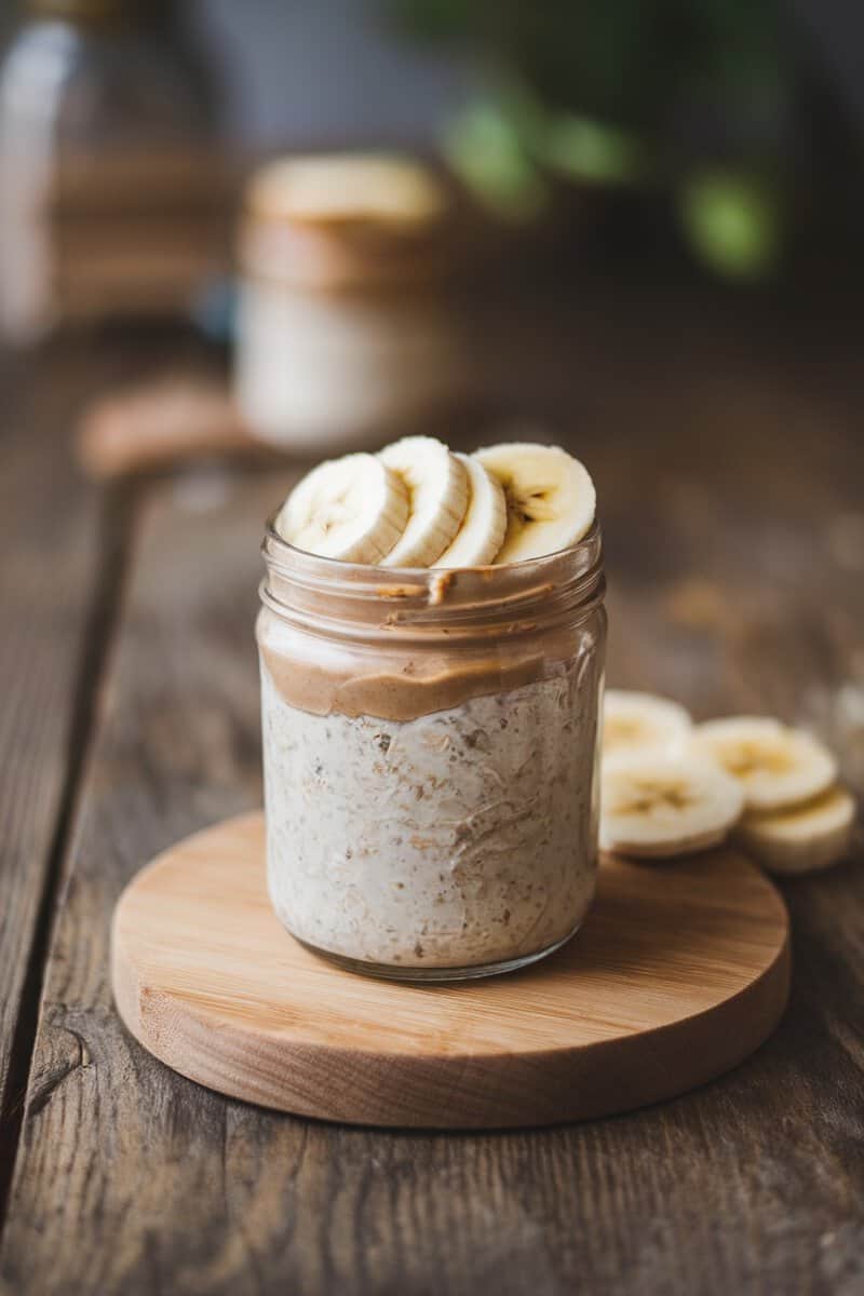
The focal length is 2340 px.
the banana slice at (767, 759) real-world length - 35 mm
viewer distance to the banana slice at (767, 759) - 556 mm
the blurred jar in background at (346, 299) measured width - 77 mm
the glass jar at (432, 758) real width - 83 mm
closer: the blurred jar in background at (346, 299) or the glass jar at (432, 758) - the glass jar
